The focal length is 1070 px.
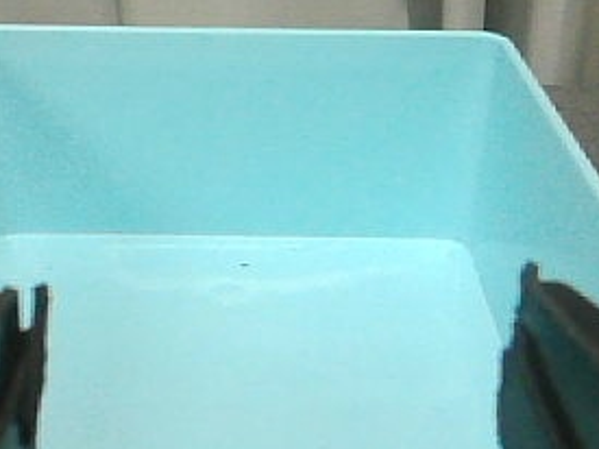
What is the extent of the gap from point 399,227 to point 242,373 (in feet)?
0.399

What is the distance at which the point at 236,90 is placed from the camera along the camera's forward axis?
0.464 meters

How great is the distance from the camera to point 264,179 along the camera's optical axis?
0.485 m

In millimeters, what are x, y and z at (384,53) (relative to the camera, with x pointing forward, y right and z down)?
(456, 37, -73)

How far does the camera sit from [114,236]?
19.60 inches

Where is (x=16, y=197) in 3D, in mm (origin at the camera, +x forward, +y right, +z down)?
(489, -130, -12)

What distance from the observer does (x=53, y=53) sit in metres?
0.457

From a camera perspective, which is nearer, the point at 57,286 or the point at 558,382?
the point at 558,382

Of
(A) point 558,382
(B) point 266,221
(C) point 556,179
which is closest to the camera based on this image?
(A) point 558,382

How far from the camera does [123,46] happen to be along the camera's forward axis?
45.5 cm

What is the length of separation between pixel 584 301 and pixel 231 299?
351 mm

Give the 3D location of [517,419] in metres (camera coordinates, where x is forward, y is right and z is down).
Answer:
(0.114, 0.022, 0.020)

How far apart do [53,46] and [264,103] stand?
9.5 cm

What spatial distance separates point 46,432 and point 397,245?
18.7 cm

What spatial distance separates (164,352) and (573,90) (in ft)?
1.242

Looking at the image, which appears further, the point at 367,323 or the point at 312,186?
the point at 312,186

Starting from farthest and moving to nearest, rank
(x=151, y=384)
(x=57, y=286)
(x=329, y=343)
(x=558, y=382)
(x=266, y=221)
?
1. (x=266, y=221)
2. (x=57, y=286)
3. (x=329, y=343)
4. (x=151, y=384)
5. (x=558, y=382)

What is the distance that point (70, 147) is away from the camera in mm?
477

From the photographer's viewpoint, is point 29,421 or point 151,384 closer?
point 29,421

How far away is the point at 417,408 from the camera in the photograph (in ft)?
1.299

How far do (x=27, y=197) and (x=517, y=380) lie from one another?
1.327ft

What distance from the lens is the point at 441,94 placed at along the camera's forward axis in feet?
1.525

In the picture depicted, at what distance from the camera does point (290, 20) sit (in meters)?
0.674
